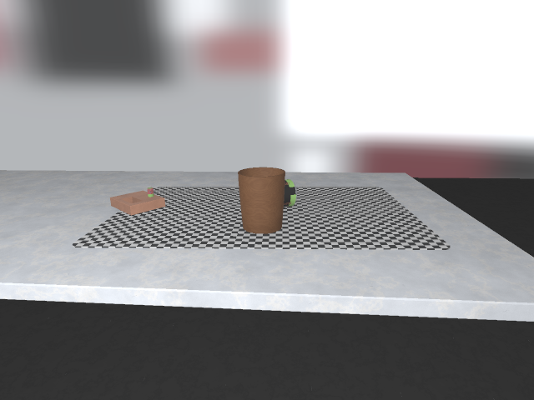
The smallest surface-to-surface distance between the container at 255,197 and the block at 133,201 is 9.4 in.
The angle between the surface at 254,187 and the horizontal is 88 deg.
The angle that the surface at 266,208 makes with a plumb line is 3 deg.
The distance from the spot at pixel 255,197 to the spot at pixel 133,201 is 14.7 in.
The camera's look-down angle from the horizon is 17 deg.
